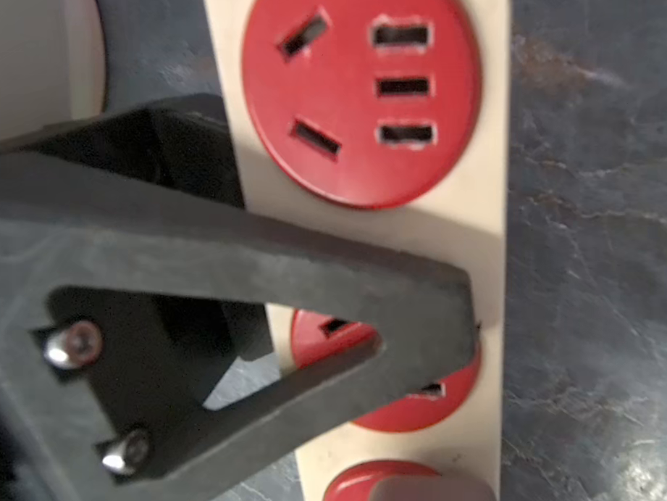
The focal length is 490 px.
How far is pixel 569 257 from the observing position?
0.130m

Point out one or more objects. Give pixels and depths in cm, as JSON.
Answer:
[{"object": "red socket", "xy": [347, 497], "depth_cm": 9.9}]

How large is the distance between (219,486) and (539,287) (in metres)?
0.098

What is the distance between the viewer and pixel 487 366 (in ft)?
0.276

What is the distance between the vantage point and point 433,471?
9.5 centimetres

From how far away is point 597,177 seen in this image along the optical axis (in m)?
0.123

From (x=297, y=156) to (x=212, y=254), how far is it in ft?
0.059

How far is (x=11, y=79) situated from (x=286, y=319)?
0.230 feet

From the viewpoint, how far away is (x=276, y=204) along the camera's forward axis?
0.269 ft

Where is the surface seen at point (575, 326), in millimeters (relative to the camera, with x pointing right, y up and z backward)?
(71, -21, -131)

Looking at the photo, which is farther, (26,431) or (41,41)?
(41,41)

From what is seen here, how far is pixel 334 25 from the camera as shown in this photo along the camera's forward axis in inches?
2.66

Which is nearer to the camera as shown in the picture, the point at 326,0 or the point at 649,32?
the point at 326,0

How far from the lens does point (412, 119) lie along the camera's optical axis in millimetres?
68

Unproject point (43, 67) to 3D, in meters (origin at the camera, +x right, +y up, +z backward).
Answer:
(-0.058, 0.034, -0.114)

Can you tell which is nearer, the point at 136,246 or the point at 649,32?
the point at 136,246

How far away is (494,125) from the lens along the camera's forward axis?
0.068 meters

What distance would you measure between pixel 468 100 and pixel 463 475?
6.9cm
